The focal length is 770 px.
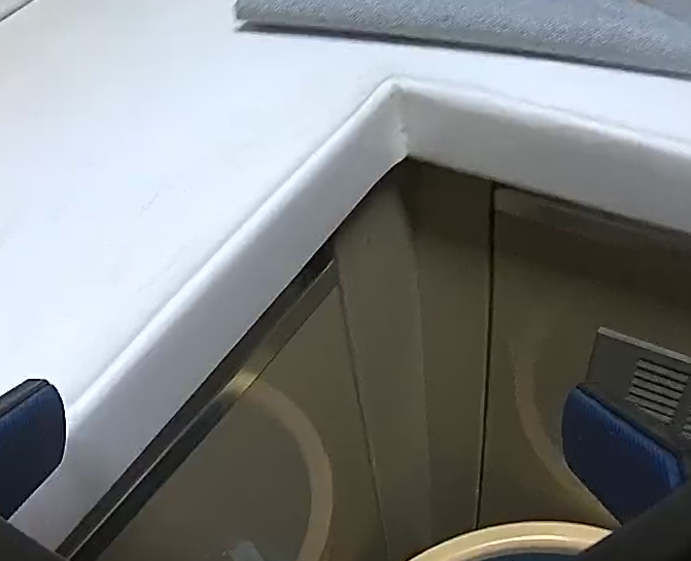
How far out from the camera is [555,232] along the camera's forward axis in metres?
0.356

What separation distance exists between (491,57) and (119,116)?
0.562 feet

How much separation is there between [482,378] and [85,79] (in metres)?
0.291

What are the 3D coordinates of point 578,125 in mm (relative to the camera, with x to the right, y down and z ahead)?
(93, -60, 289)

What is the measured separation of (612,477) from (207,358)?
0.172m

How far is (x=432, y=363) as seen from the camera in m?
0.487

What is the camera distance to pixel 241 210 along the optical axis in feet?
0.907

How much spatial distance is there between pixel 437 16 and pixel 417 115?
0.048 meters

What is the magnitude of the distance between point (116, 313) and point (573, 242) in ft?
0.708

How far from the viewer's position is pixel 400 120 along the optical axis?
13.08 inches

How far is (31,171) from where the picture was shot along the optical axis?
312mm

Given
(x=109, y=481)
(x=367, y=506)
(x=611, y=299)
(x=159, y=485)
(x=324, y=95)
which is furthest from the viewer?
(x=367, y=506)

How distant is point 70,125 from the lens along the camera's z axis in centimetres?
33.5

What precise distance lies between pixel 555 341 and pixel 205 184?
21.9cm

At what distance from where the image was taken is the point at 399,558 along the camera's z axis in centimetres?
59.7

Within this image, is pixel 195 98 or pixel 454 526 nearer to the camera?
pixel 195 98

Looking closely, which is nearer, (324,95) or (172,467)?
(172,467)

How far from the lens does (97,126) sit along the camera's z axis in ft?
1.082

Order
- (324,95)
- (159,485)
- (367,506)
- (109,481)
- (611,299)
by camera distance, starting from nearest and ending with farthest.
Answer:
(109,481)
(159,485)
(324,95)
(611,299)
(367,506)

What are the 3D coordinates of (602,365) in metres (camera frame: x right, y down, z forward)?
(0.140, 0.048, 0.401)

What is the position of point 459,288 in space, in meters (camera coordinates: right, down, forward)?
(0.064, 0.005, 0.424)

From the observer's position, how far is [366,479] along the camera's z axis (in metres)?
0.476

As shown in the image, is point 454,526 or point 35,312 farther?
point 454,526
